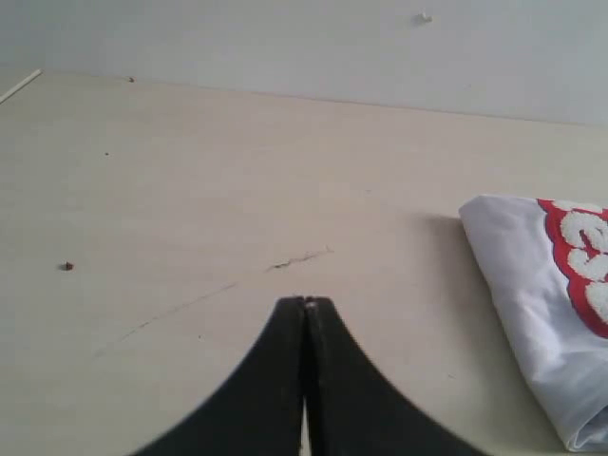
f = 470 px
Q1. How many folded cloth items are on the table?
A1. One

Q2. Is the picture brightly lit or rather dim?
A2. Rather dim

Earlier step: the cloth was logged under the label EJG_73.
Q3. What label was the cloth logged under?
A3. EJG_73

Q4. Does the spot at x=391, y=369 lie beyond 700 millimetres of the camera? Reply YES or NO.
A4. NO

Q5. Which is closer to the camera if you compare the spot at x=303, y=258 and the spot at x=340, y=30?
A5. the spot at x=303, y=258

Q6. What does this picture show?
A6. A pale, marked tabletop with a white cloth item bearing a red and white design at the right, and a dark pointed gripper shape at the bottom.

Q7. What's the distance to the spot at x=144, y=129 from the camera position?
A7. roughly 550 millimetres

